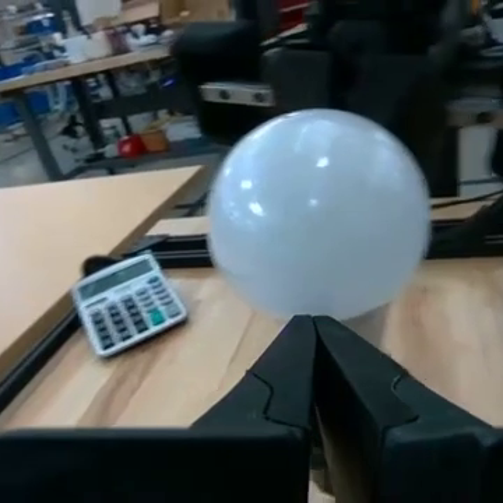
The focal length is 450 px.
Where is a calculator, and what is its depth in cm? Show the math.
Position in the image: (130, 308)
Edge pixels: (83, 323), (168, 284)
Size in pixels = √((168 − 83)² + (323 − 284)²) = 94 px
Real size ≈ 12.0 cm
Depth = focal length × real size ÷ size in pixels = 450 × 12.0 ÷ 94 = 57.4 cm
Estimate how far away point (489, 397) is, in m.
0.39
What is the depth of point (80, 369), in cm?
54.1
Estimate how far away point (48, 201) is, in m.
1.17
